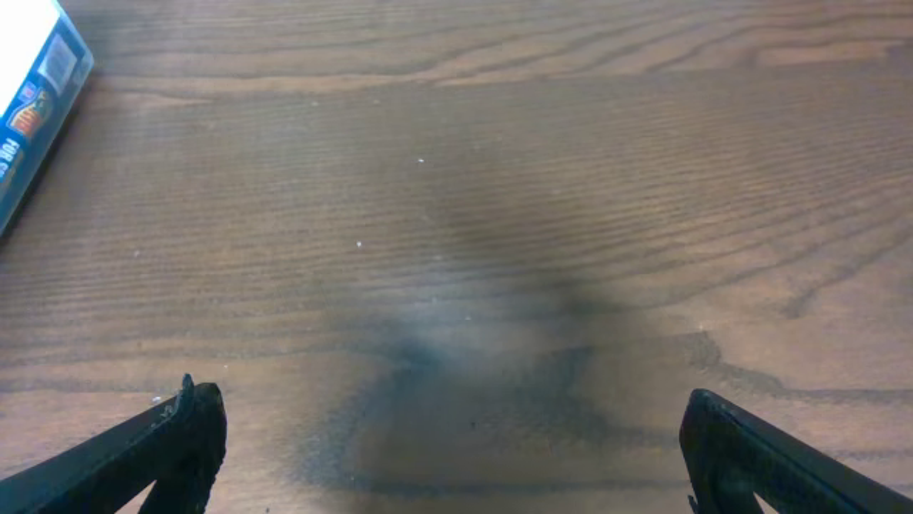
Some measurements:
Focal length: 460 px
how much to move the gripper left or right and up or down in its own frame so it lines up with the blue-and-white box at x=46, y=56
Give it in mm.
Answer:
226 mm left, then 66 mm up
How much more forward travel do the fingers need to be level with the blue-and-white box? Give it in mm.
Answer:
Roughly 204 mm
